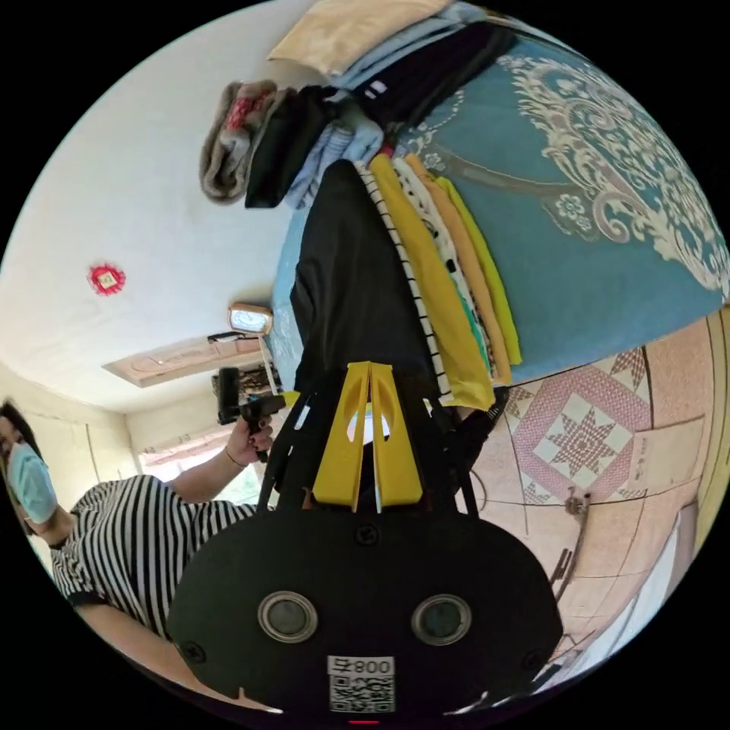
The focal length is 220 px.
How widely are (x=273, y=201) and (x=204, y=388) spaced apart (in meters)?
3.950

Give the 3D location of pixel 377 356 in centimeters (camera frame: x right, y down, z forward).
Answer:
(1.1, -2.0, 27.8)

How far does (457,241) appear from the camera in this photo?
0.899 feet

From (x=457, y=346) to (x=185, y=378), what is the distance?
11.881ft

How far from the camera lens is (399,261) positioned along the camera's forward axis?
23.7cm

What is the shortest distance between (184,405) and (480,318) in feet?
15.232

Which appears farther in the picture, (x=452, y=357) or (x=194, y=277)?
(x=194, y=277)

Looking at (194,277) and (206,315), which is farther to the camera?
(206,315)

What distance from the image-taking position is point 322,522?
0.154ft

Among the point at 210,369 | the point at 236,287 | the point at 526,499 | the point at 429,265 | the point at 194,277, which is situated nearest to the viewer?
the point at 429,265

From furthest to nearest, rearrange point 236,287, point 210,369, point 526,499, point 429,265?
point 210,369, point 236,287, point 526,499, point 429,265

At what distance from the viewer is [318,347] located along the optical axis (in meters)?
0.381

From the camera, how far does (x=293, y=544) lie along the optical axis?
0.136 ft

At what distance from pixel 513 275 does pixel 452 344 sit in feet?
0.504

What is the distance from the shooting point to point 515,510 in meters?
0.851

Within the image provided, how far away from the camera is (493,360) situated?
0.282 metres

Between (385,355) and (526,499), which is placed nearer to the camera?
(385,355)

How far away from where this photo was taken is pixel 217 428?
3309mm

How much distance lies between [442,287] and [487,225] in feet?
0.507

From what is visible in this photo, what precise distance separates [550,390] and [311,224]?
0.941 meters

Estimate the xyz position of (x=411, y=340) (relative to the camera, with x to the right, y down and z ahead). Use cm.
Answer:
(4.8, -3.6, 24.0)

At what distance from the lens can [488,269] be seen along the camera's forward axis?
0.267m

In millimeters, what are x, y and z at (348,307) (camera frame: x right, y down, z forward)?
(-29, -92, 300)
